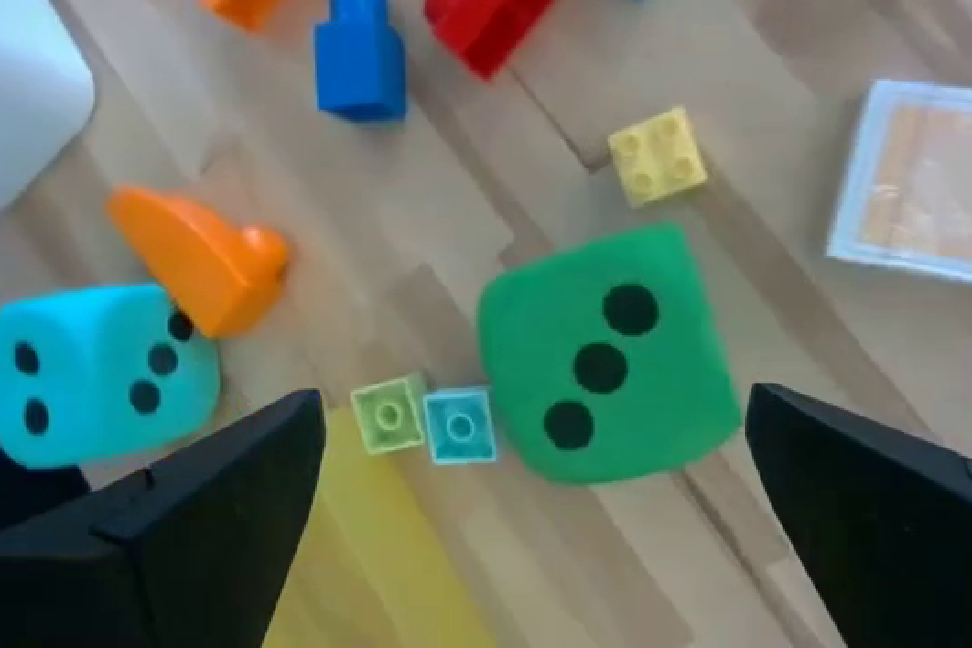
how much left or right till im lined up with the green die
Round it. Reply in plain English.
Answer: I need to move sideways to line up with the green die, and the move is 0.03 meters right.
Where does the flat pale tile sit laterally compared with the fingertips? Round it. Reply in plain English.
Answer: The lateral move that lines the hand up with the flat pale tile is 0.16 meters right.
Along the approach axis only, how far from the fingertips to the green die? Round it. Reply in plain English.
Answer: To be level with the green die, the gripper must still advance 0.08 meters.
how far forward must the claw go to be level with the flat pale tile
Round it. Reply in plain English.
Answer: Measured along the approach axis, the fingertips are short of the flat pale tile by 0.12 meters.
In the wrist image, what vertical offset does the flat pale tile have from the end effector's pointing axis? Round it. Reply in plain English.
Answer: Measured in the wrist cam image, the flat pale tile's vertical distance from the end effector's aim line is 0.03 meters up.
